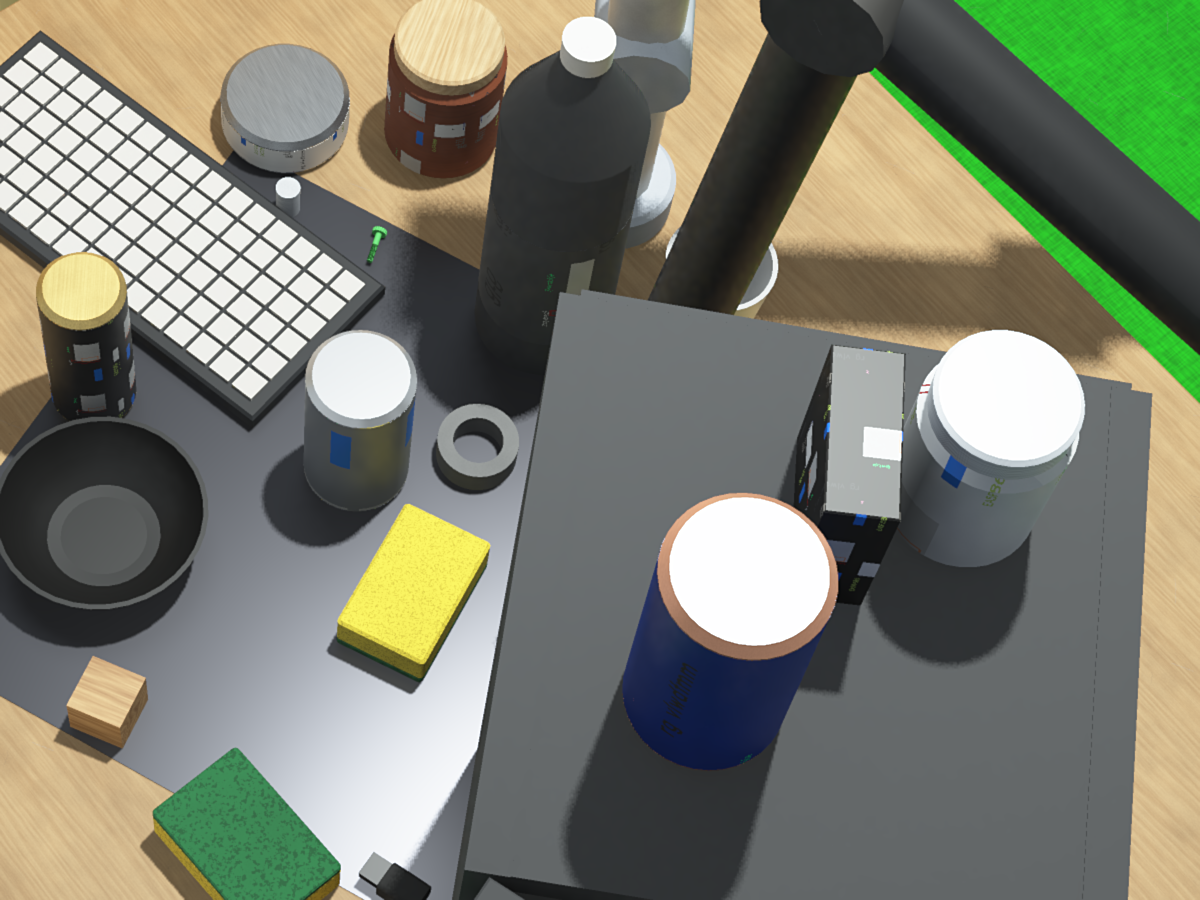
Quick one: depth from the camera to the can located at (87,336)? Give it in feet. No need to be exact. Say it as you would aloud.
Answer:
five feet
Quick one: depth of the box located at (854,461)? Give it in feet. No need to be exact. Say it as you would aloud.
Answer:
three feet
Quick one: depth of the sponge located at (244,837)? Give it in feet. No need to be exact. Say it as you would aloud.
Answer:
five feet
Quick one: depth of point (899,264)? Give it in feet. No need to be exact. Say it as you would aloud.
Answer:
six feet
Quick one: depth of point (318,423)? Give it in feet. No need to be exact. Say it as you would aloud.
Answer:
five feet
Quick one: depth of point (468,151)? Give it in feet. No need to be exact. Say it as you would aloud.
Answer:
six feet
